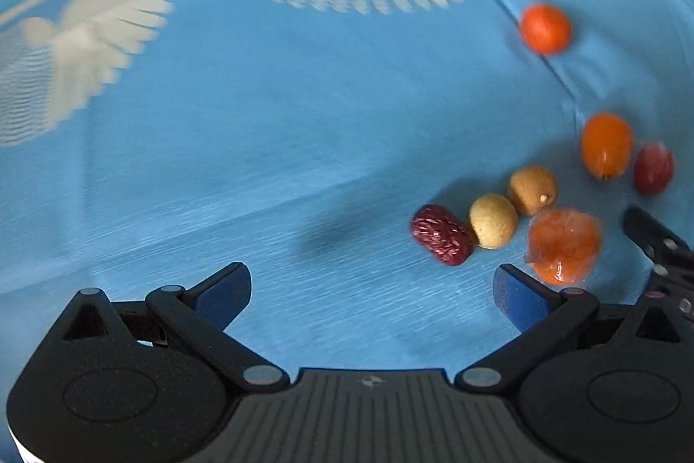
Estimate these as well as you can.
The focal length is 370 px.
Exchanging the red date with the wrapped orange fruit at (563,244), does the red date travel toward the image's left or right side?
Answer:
Right
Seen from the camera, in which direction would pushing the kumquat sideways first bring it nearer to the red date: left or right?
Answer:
Left
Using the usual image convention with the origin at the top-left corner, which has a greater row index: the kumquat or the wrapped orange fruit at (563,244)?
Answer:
The wrapped orange fruit
